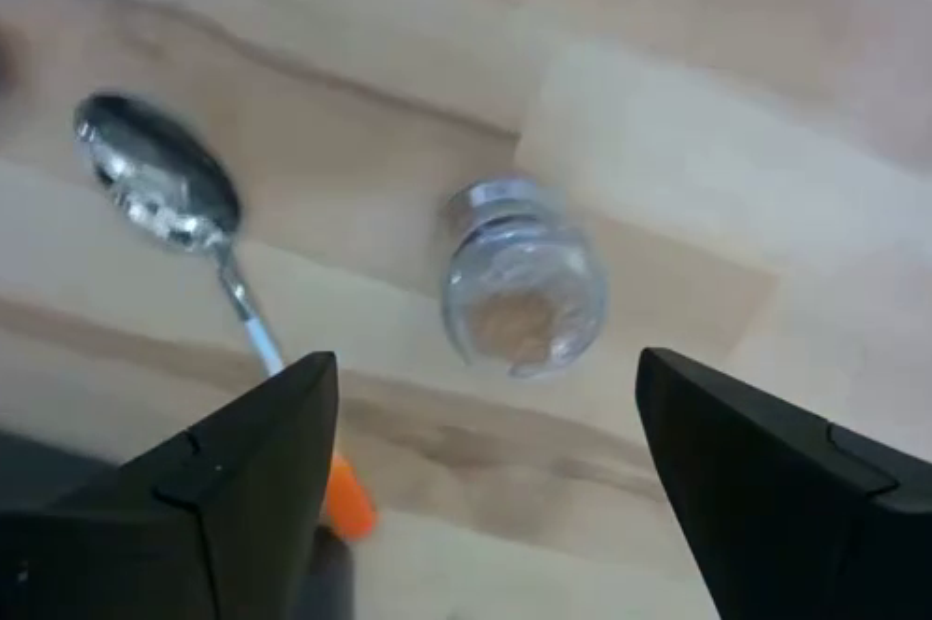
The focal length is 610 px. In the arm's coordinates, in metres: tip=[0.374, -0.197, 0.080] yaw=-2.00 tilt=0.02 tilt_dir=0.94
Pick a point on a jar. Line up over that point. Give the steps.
Jar: at (527, 282)
Where the gripper would land: (487, 286)
Error right in the picture ~ 0.010 m
Error up in the picture ~ 0.000 m
Picture right, in the arm's axes = (cos(yaw), sin(yaw)) = (cos(-2.00), sin(-2.00)) = (-0.416, -0.909)
Picture up, in the arm's axes = (-sin(yaw), cos(yaw)) = (0.909, -0.416)
Move = error right * picture right + error up * picture up = 0.010 * (-0.416, -0.909) + 0.000 * (0.909, -0.416) = (-0.004, -0.009) m
Goal = tip + move = (0.374, -0.197) + (-0.004, -0.009) = (0.370, -0.206) m
Distance to move = sqrt((-0.004)**2 + (-0.009)**2) = 0.010 m
Already lined up (within 0.02 m)? 0.010 < 0.02, so yes
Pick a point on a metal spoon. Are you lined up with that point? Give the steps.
Metal spoon: at (167, 182)
Where the gripper would land: (487, 286)
Error right in the picture ~ -0.086 m
Error up in the picture ~ 0.024 m
Picture right, in the arm's axes = (cos(yaw), sin(yaw)) = (cos(-2.00), sin(-2.00)) = (-0.416, -0.909)
Picture up, in the arm's axes = (-sin(yaw), cos(yaw)) = (0.909, -0.416)
Move = error right * picture right + error up * picture up = -0.086 * (-0.416, -0.909) + 0.024 * (0.909, -0.416) = (0.058, 0.068) m
Goal = tip + move = (0.374, -0.197) + (0.058, 0.068) = (0.432, -0.129) m
Distance to move = sqrt(0.058**2 + 0.068**2) = 0.089 m
Lined up (within 0.02 m)? 0.089 >= 0.02, so no
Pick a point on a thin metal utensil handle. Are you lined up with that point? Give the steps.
Thin metal utensil handle: at (232, 281)
Where the gripper would land: (487, 286)
Error right in the picture ~ -0.078 m
Error up in the picture ~ -0.012 m
Picture right, in the arm's axes = (cos(yaw), sin(yaw)) = (cos(-2.00), sin(-2.00)) = (-0.416, -0.909)
Picture up, in the arm's axes = (-sin(yaw), cos(yaw)) = (0.909, -0.416)
Move = error right * picture right + error up * picture up = -0.078 * (-0.416, -0.909) + (-0.012) * (0.909, -0.416) = (0.022, 0.076) m
Goal = tip + move = (0.374, -0.197) + (0.022, 0.076) = (0.396, -0.121) m
Distance to move = sqrt(0.022**2 + 0.076**2) = 0.079 m
Lined up (within 0.02 m)? 0.079 >= 0.02, so no
